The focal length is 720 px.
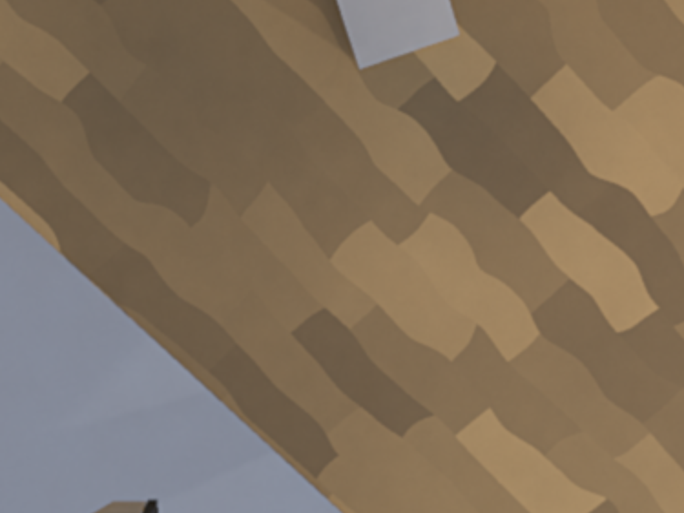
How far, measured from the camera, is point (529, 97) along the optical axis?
0.855 feet

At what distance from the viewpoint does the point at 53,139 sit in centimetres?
27.4

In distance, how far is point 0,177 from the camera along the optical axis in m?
0.28

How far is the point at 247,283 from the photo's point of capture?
287mm

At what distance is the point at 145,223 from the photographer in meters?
0.28

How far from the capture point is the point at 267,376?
298 millimetres

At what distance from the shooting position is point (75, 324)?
126.0 cm

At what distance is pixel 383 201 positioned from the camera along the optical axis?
0.901 feet

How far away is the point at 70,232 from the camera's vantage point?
285mm
